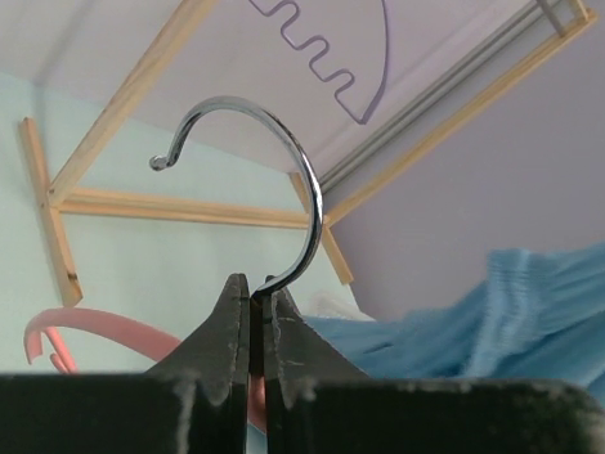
- distance from camera to the surface at x=393, y=302: 104.7 centimeters
- distance from camera to the surface at x=449, y=1: 86.6 centimeters
- distance from camera to the surface at x=500, y=61: 97.7 centimeters
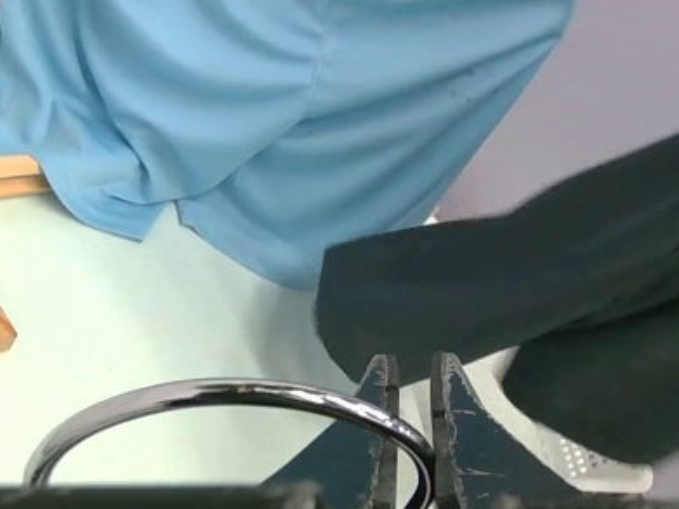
- distance from camera to the surface at x=594, y=18: 84.6 centimeters
- distance from camera to the surface at x=304, y=275: 72.3 centimeters
- distance from camera to the surface at x=108, y=162: 64.5 centimeters
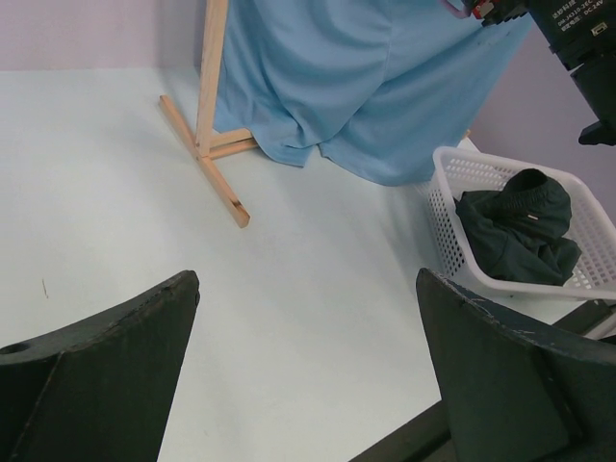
- distance from camera to the surface at x=451, y=63: 51.9 centimeters
- distance from camera to the surface at x=155, y=164: 56.8 centimeters
- distance from camera to the surface at x=473, y=343: 9.8 centimeters
